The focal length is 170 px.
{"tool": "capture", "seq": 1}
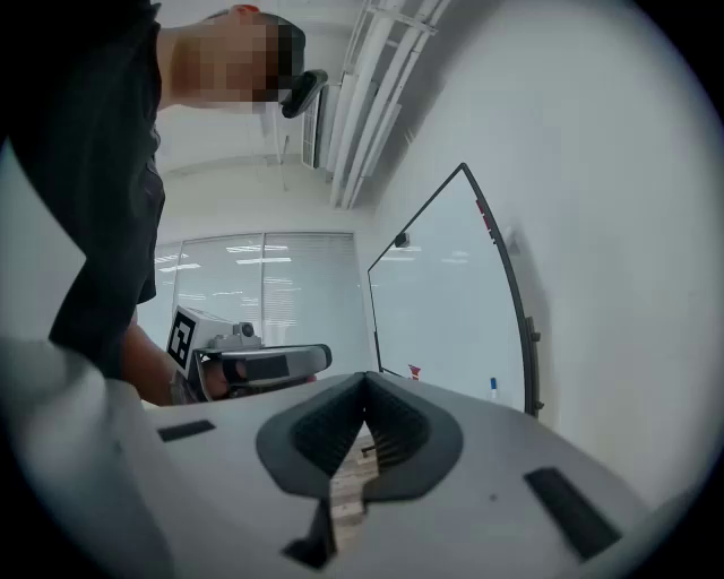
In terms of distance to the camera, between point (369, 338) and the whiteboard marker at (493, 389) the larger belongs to point (369, 338).
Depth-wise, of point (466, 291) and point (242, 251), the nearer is point (466, 291).
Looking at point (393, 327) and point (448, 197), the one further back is point (393, 327).
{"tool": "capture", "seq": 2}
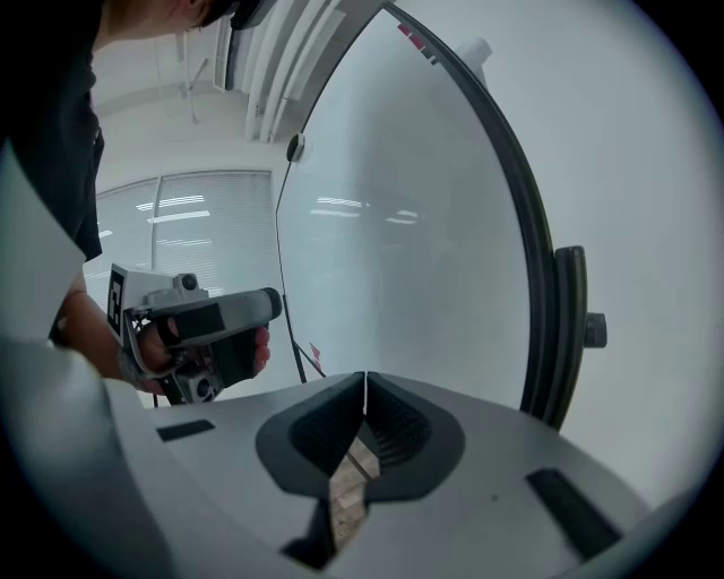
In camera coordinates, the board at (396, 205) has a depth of 20 cm.
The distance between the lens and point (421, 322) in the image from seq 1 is 86 cm.
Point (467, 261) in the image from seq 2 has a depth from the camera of 14 cm.
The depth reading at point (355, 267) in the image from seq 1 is 203 cm.
